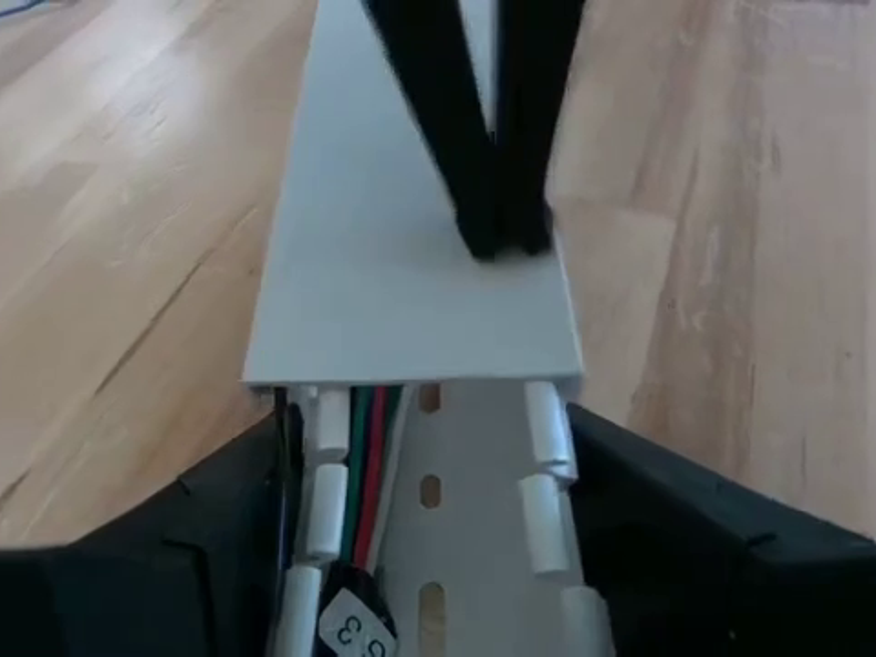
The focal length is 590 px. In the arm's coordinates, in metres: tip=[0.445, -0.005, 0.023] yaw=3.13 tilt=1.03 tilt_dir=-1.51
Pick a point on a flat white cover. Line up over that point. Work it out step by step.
Flat white cover: at (415, 219)
Where the gripper would land: (437, 437)
Offset right in the picture: about -0.001 m
Offset up in the picture: about 0.028 m
Picture right, in the arm's axes = (cos(yaw), sin(yaw)) = (cos(3.13), sin(3.13)) = (-1.000, 0.012)
Picture up, in the arm's axes = (-sin(yaw), cos(yaw)) = (-0.012, -1.000)
Move = offset right * picture right + offset up * picture up = -0.001 * (-1.000, 0.012) + 0.028 * (-0.012, -1.000) = (0.001, -0.028) m
New position = tip + move = (0.445, -0.005) + (0.001, -0.028) = (0.446, -0.033) m
Length of the move = sqrt(0.001^2 + (-0.028)^2) = 0.028 m
Lined up to begin with (within 0.02 m)? 0.028 >= 0.02, so no
